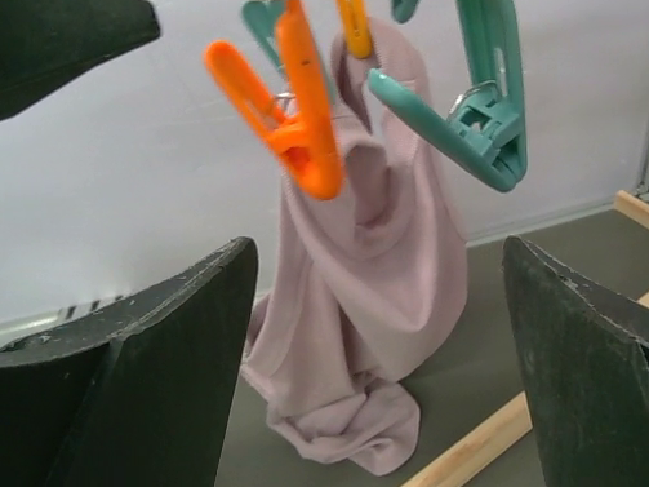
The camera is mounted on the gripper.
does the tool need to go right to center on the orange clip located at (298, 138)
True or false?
False
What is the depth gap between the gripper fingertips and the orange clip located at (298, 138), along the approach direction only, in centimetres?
About 2.6 centimetres
